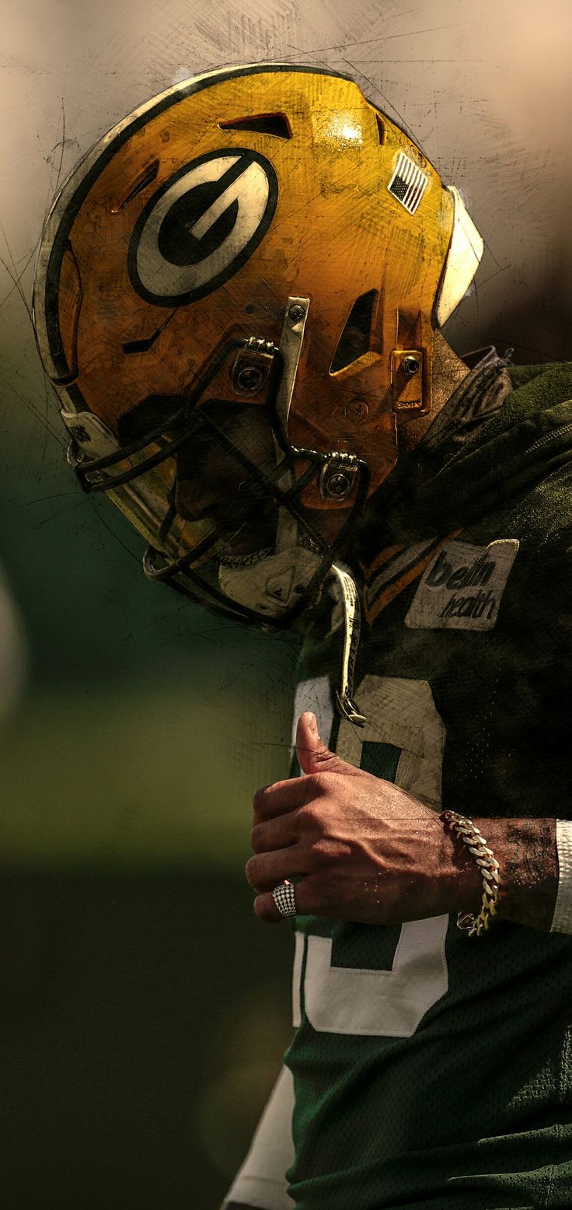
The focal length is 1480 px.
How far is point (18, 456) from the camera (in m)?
0.932
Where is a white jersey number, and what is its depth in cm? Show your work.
Pixel: (421, 940)
Opposite edges: (370, 1035), (392, 679)
Size in pixels = sqrt((392 - 370)^2 + (1035 - 679)^2) = 357 px
Physical size: about 22.9 cm
Distance from the camera = focal length * physical size / size in pixels = 1480 * 22.9 / 357 = 94.9 cm
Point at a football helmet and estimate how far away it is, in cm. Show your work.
Pixel: (247, 321)
Opposite edges: (208, 606), (280, 64)
Size in pixels = sqrt((280 - 208)^2 + (606 - 64)^2) = 547 px
Physical size: about 32.9 cm
Distance from the camera = focal length * physical size / size in pixels = 1480 * 32.9 / 547 = 89.0 cm
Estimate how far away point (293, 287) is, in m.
0.887
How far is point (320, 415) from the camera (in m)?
0.921
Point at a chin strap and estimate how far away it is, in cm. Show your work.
Pixel: (348, 646)
Opposite edges: (346, 571), (356, 726)
Size in pixels = sqrt((356 - 346)^2 + (726 - 571)^2) = 155 px
Physical size: about 9.7 cm
Distance from the camera = focal length * physical size / size in pixels = 1480 * 9.7 / 155 = 92.6 cm
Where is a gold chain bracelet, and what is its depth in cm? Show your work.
Pixel: (485, 870)
Opposite edges: (465, 816), (485, 931)
Size in pixels = sqrt((485 - 465)^2 + (931 - 816)^2) = 117 px
Physical size: about 6.6 cm
Distance from the camera = focal length * physical size / size in pixels = 1480 * 6.6 / 117 = 83.5 cm
